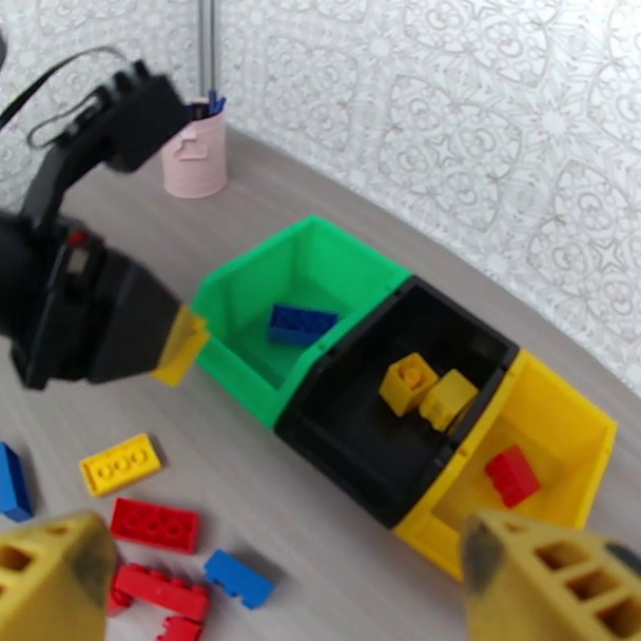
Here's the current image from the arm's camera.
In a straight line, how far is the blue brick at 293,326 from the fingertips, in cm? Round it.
34cm

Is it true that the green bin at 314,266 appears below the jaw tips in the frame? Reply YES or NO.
NO

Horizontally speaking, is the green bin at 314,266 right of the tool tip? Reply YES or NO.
YES

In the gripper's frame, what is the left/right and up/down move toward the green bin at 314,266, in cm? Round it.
2cm to the right, 7cm down

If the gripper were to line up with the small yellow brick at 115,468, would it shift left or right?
left

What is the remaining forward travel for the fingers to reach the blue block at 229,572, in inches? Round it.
4in

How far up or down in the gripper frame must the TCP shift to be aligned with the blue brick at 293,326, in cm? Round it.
11cm down

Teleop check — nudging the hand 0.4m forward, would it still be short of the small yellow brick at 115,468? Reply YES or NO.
NO

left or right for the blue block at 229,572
left

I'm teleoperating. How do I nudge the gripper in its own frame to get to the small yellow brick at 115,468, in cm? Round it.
14cm to the left, 17cm down, 18cm forward

